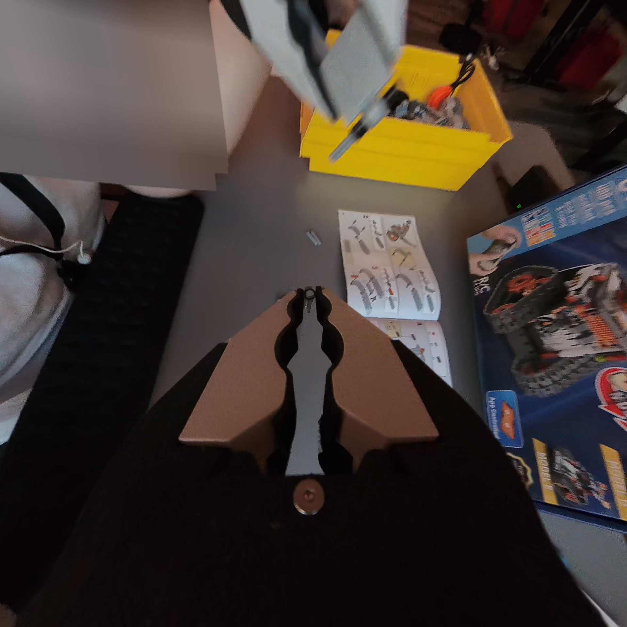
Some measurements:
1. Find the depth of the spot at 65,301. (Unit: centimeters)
Roughly 27.8 cm from the viewpoint.
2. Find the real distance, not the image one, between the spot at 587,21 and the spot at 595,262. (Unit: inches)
approx 121.7 in
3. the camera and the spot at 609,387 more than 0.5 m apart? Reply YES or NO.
NO
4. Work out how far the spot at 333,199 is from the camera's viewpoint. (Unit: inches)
Maybe 16.3 in.
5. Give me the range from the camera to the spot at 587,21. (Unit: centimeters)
Looks like 187.1 cm.
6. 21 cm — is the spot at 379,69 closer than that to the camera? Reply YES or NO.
YES
